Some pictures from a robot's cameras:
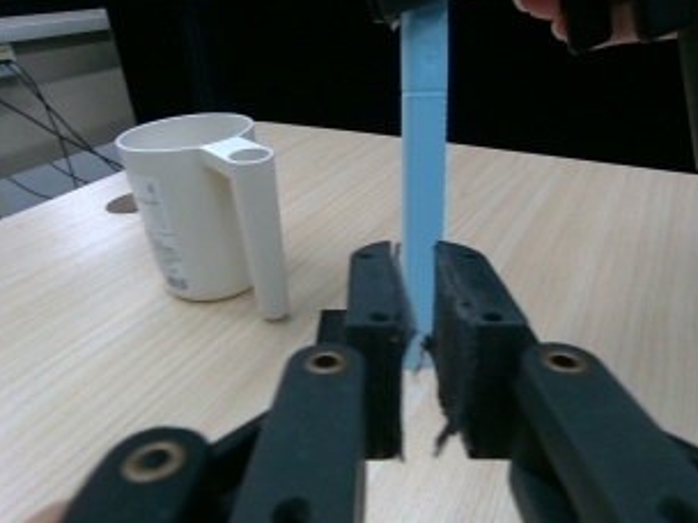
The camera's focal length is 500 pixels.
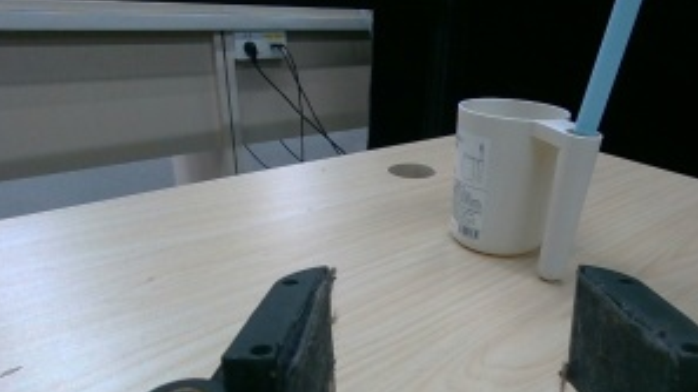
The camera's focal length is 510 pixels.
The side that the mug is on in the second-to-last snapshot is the left.
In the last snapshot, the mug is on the right.
